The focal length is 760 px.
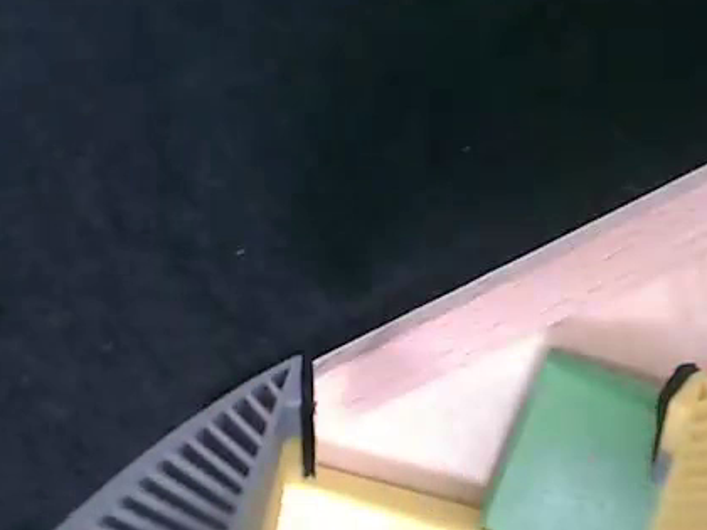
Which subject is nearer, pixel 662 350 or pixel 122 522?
pixel 122 522

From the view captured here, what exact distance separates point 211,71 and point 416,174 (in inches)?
1.64

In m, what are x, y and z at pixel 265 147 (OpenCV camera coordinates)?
(-0.016, -0.022, 0.141)

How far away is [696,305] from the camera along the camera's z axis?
140 millimetres

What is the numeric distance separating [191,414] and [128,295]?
0.028 metres

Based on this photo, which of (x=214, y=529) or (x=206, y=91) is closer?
(x=214, y=529)

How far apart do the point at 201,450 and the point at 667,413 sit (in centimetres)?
6.9

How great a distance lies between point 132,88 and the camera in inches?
5.54

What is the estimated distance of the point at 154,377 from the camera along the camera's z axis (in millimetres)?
155

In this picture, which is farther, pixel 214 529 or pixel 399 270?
pixel 399 270

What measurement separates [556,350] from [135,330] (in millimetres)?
83

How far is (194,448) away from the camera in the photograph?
103 millimetres

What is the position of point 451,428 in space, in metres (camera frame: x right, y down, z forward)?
(0.020, 0.033, 0.152)

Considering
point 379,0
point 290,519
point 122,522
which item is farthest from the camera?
point 290,519

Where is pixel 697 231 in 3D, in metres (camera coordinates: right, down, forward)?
(0.061, -0.006, 0.134)

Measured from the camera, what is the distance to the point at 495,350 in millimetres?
146

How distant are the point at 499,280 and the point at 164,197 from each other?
65 mm

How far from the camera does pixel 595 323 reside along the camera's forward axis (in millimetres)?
143

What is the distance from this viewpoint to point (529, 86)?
0.135 meters

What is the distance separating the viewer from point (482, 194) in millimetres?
140

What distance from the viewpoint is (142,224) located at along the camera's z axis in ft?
0.482

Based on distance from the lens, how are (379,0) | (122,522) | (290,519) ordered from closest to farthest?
(122,522), (379,0), (290,519)

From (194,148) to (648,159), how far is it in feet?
0.272
